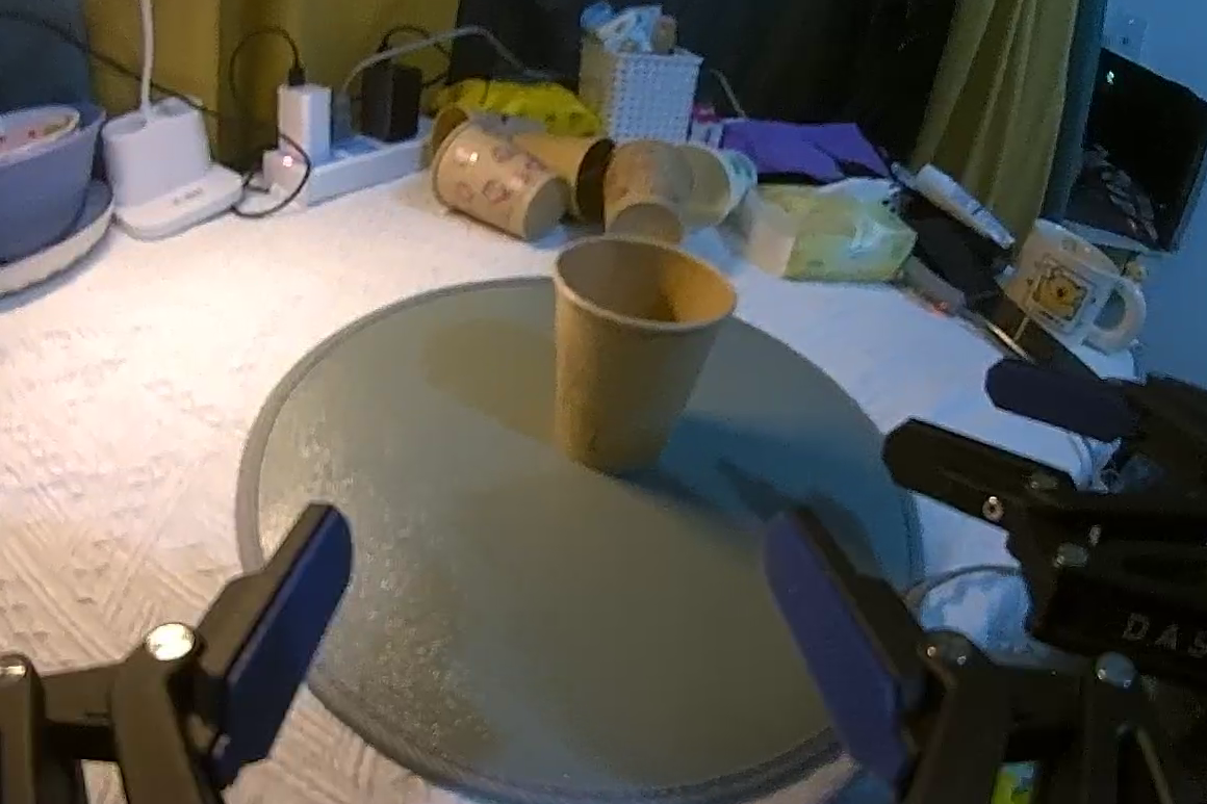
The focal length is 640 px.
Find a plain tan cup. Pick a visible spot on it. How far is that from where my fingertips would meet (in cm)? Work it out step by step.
Where the fingertips would meet: pixel (553, 517), depth ≈ 13.1 cm
Plain tan cup: pixel (630, 294), depth ≈ 28.5 cm
Ahead = object depth - fingertip depth = 28.5 - 13.1 = 15.4 cm
Right of the fingertips ≈ 3.4 cm
Down from the fingertips ≈ -6.0 cm
Distance = √(ahead² + right² + down²) = √(15.4² + 3.4² + (-6.0)²) = 16.9 cm
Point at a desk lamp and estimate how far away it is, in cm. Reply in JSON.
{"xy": [168, 186], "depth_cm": 42.4}
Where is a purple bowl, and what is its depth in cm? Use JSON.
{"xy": [17, 219], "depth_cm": 30.2}
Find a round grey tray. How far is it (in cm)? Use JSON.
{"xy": [548, 638], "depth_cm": 20.4}
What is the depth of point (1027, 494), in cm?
10.9
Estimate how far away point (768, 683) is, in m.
0.195
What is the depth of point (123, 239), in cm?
38.7
